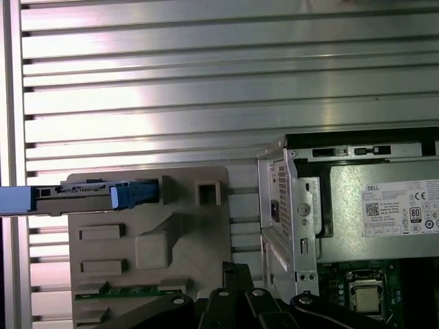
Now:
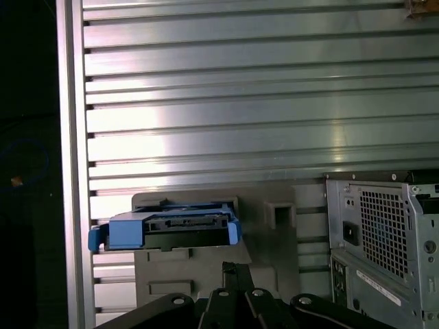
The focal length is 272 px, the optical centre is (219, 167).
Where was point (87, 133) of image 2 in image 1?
[25, 115]
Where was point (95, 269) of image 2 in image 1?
[31, 248]
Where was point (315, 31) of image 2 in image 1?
[250, 13]
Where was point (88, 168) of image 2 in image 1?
[26, 149]
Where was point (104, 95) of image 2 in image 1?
[43, 78]
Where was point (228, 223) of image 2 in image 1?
[111, 187]
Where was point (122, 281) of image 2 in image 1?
[57, 260]
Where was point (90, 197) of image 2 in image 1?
[27, 178]
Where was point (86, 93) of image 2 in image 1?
[23, 76]
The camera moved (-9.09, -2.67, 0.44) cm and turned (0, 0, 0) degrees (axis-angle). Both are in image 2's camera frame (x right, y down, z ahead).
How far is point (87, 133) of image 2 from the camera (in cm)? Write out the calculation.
Match in image 1: (25, 115)
Lens distortion: small
With the camera's turn undone = (25, 115) rotated by (0, 0, 0) degrees = (25, 115)
Disparity in x = 25 - 87 = -62 px
Pixels from centre = 25 - 219 = -194 px
Depth = (focal length * move right - pixels from centre * move ahead) / disparity = (272 * (-9.09) - (-194) * 0.44) / (-62) = (-2472.48 - (-85.36)) / (-62) = -2387.12 / (-62) = 38.5 cm
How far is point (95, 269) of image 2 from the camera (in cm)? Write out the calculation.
Match in image 1: (31, 248)
Lens distortion: small
With the camera's turn undone = (31, 248) rotated by (0, 0, 0) degrees = (31, 248)
Disparity in x = 31 - 95 = -64 px
Pixels from centre = 31 - 219 = -188 px
Depth = (focal length * move right - pixels from centre * move ahead) / disparity = (272 * (-9.09) - (-188) * 0.44) / (-64) = (-2472.48 - (-82.72)) / (-64) = -2389.76 / (-64) = 37.3 cm
